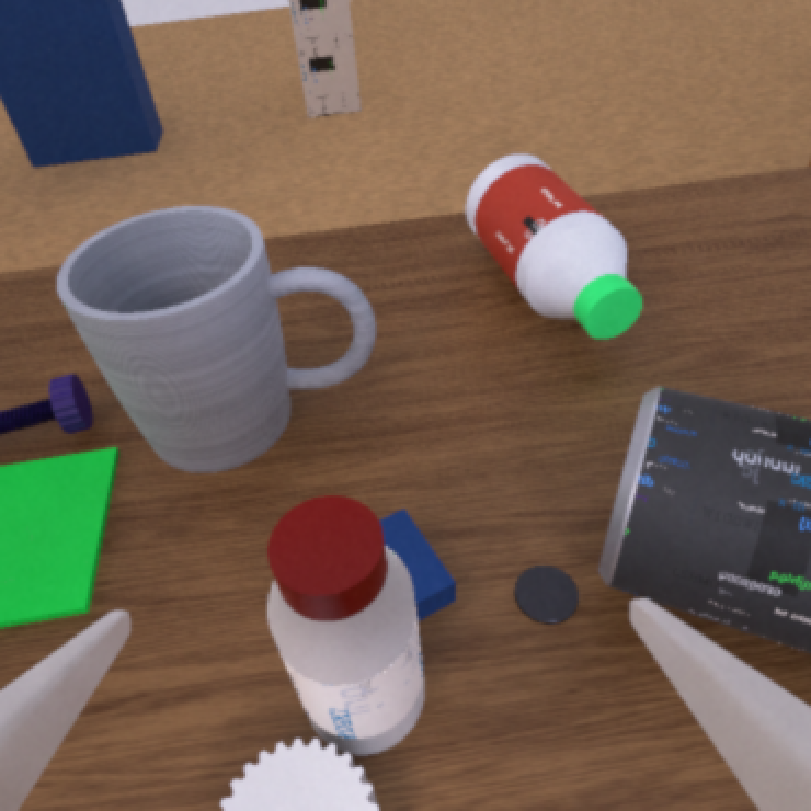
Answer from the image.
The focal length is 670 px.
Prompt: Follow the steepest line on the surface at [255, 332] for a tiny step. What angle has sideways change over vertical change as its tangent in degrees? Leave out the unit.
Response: 2

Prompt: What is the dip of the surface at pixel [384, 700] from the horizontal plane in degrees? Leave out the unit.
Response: 90

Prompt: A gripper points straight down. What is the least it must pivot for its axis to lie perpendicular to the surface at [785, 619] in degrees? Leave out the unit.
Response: 87

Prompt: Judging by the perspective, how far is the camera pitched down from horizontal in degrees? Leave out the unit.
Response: 45

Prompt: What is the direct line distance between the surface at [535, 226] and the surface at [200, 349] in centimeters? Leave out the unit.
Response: 18.6

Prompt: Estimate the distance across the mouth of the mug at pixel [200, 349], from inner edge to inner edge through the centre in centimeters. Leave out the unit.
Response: 7.5

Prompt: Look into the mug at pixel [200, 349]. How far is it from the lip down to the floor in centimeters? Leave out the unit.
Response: 8.8

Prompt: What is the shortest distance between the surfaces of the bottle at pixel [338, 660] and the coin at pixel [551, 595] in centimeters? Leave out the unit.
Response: 4.3

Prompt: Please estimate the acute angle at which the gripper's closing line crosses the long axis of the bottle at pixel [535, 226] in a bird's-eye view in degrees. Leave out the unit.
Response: 75

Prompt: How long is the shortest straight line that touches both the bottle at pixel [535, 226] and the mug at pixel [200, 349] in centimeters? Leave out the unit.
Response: 9.4

